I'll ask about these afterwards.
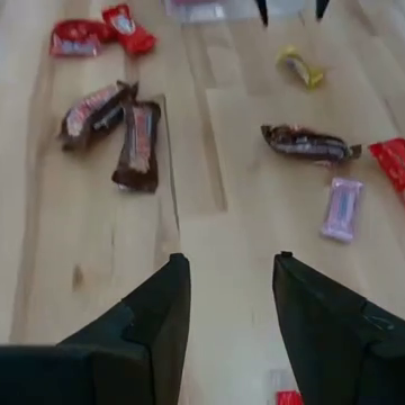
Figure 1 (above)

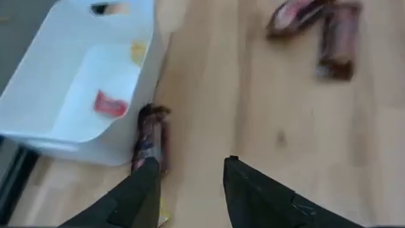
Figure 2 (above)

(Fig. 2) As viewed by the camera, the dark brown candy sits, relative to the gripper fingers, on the right.
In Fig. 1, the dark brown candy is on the left.
